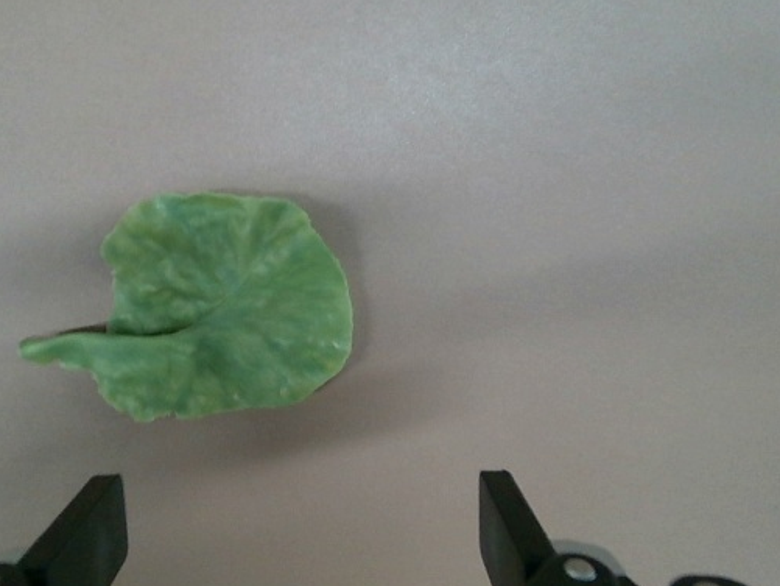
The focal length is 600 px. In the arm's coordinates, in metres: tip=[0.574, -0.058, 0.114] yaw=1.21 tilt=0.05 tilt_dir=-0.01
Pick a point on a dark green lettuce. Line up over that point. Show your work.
Dark green lettuce: pixel (223, 307)
Where the gripper would land: (312, 349)
Offset right in the picture ≈ -0.040 m
Offset up in the picture ≈ 0.020 m
Picture right, in the arm's axes = (cos(yaw), sin(yaw)) = (cos(1.21), sin(1.21)) = (0.353, 0.936)
Picture up, in the arm's axes = (-sin(yaw), cos(yaw)) = (-0.936, 0.353)
Move = offset right * picture right + offset up * picture up = -0.040 * (0.353, 0.936) + 0.020 * (-0.936, 0.353) = (-0.033, -0.030) m
Goal = tip + move = (0.574, -0.058) + (-0.033, -0.030) = (0.541, -0.088) m
Distance to move = sqrt((-0.033)^2 + (-0.030)^2) = 0.045 m
Already lined up (within 0.02 m)? 0.045 >= 0.02, so no
